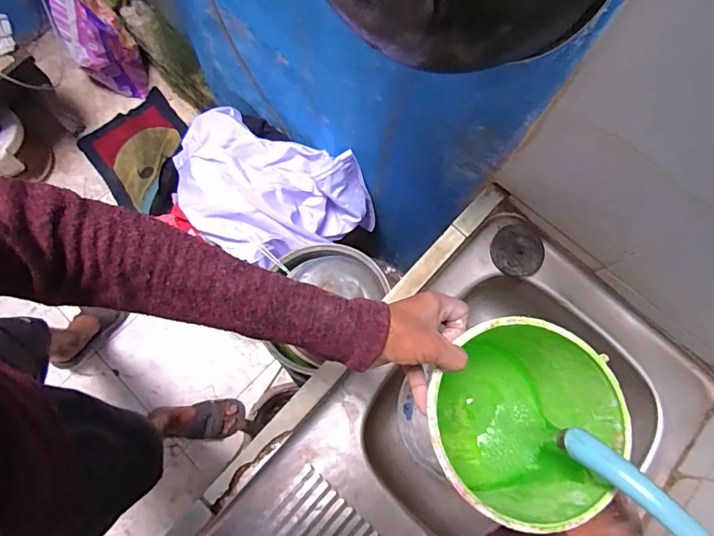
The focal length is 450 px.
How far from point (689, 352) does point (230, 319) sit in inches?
25.38

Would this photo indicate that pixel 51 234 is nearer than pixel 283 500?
Yes

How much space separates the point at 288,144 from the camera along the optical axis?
3.624ft

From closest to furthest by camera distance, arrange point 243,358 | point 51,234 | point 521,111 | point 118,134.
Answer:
1. point 51,234
2. point 521,111
3. point 243,358
4. point 118,134

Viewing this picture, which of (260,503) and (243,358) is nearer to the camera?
(260,503)

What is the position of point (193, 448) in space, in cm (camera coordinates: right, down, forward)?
(-47.0, 51.9, 126.1)

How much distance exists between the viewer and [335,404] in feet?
2.020

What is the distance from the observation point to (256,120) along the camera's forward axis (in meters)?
1.181

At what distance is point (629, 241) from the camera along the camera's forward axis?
576 millimetres

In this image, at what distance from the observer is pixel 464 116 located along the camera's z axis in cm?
62.5

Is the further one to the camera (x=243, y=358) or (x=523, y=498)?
(x=243, y=358)

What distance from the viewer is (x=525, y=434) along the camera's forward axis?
0.544 meters

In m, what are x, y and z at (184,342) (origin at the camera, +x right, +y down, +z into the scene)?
(-0.544, 0.237, 1.388)

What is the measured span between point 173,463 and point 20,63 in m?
1.190

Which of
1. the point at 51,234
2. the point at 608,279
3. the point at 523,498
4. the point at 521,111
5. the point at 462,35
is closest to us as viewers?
the point at 51,234

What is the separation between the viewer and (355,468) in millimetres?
601

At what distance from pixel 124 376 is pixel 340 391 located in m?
1.019

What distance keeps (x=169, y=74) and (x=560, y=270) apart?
1.483m

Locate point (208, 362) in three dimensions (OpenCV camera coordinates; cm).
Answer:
(-46.6, 29.6, 137.3)

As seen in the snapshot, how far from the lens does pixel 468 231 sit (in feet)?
2.194

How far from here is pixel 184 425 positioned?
1235 millimetres

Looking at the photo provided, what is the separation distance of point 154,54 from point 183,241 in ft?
5.047

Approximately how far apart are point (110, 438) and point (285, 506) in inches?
13.20
